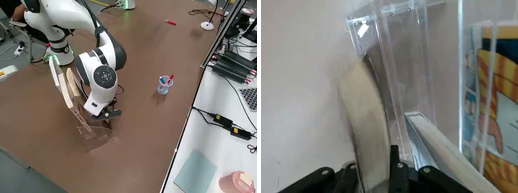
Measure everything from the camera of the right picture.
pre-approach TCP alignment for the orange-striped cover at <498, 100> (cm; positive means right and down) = 7.7, -5.9
